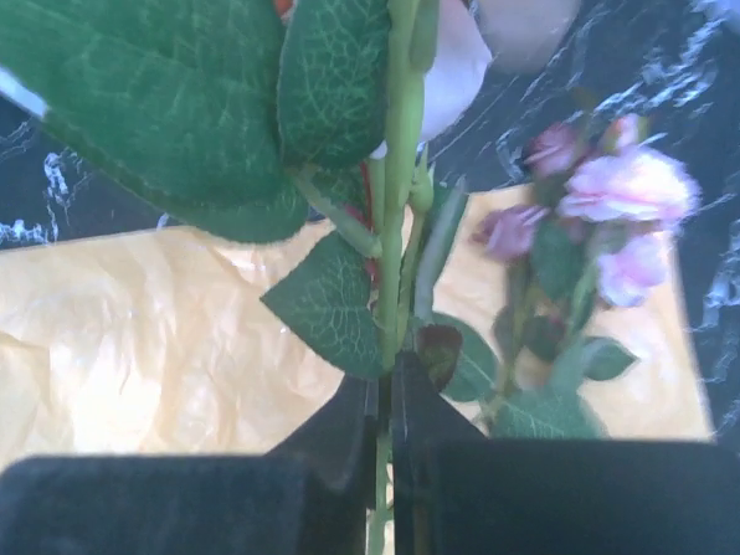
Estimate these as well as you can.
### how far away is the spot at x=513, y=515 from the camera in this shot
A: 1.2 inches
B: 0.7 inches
A

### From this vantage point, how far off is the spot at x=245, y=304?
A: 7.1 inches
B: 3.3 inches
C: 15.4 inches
C

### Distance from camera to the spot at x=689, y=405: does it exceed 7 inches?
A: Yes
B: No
A

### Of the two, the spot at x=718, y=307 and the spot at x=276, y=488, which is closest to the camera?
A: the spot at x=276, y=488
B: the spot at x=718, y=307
A

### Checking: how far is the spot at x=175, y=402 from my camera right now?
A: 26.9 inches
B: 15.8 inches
B

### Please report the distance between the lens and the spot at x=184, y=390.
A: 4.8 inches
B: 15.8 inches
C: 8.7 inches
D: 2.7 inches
B

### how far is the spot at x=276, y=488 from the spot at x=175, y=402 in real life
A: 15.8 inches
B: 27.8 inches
A

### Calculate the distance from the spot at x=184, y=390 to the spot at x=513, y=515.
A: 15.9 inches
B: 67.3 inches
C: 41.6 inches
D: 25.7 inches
A

